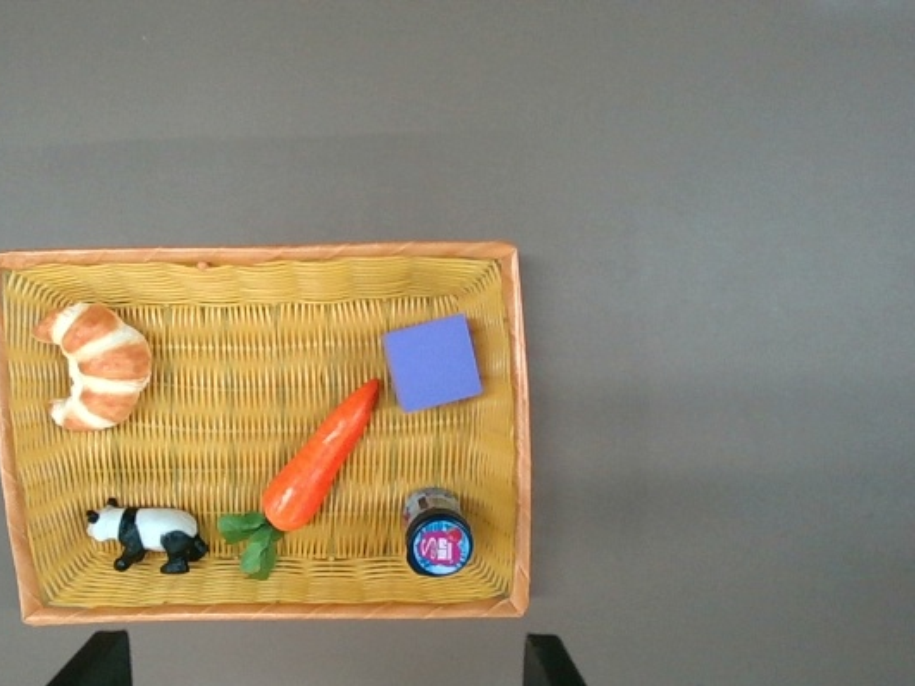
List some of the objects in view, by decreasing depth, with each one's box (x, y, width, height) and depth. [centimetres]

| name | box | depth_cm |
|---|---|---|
| panda figurine | [86, 498, 123, 76] | 53.3 |
| orange carrot | [219, 379, 162, 200] | 52.3 |
| croissant | [33, 303, 119, 128] | 49.8 |
| purple block | [383, 314, 99, 98] | 49.0 |

